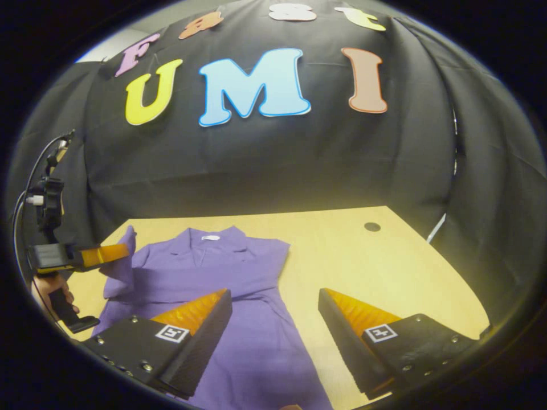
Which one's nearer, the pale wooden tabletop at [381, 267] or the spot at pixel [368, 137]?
The pale wooden tabletop at [381, 267].

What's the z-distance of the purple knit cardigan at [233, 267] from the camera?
Approximately 33.2 cm.

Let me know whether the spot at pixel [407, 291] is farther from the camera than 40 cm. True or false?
False.

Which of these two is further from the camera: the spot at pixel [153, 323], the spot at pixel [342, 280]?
The spot at pixel [342, 280].

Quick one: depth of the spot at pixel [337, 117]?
Approximately 46.6 cm.

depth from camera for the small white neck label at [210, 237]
Approximately 45.9 cm.

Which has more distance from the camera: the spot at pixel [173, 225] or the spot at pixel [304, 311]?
The spot at pixel [173, 225].

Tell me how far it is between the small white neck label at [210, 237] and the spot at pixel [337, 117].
Approximately 53.3 cm.

